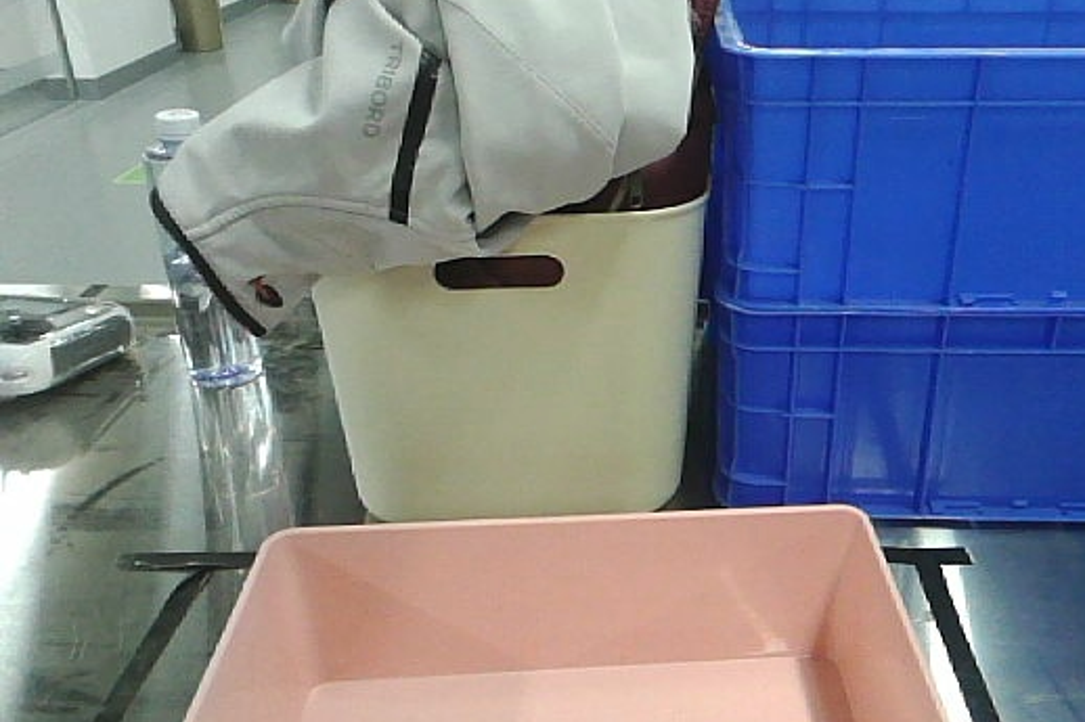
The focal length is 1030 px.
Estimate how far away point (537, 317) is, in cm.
63.3
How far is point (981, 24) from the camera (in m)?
0.87
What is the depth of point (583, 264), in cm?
61.8
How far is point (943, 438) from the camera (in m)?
0.69
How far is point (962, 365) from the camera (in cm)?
67.0
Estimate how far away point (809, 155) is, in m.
0.61
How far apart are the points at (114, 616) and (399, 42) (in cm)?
40.8
